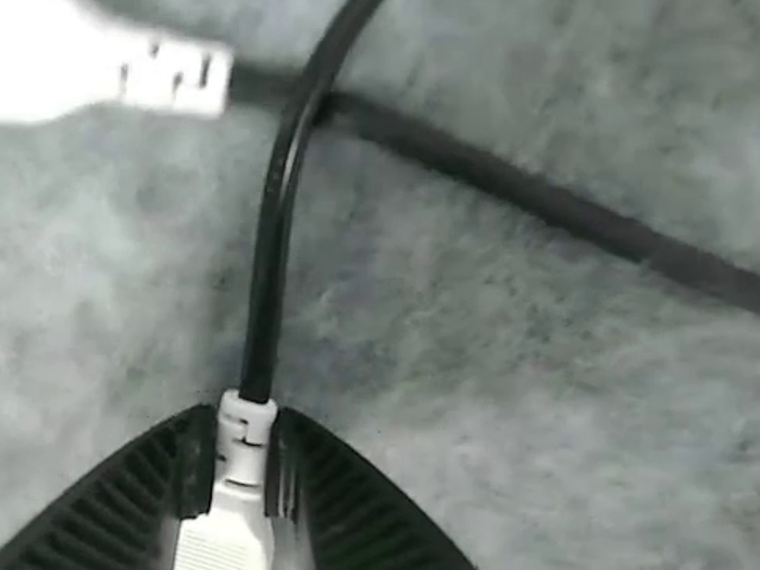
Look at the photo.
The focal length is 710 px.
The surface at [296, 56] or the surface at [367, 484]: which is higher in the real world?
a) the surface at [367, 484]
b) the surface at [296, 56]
a
